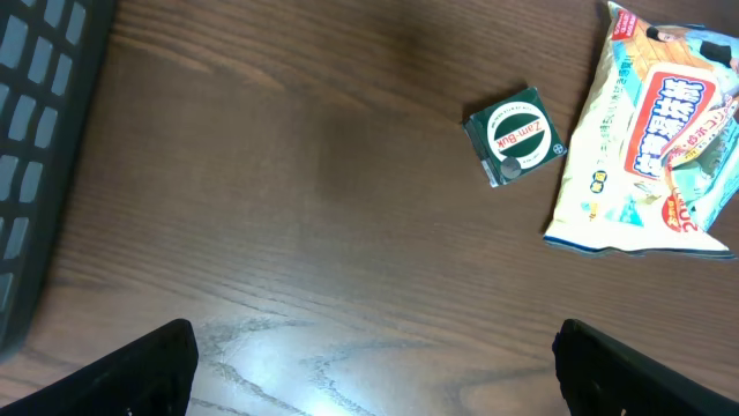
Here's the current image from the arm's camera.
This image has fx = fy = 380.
1. Does the teal packet located at (x=512, y=132) measure less than 100 mm from side to side? Yes or no?
Yes
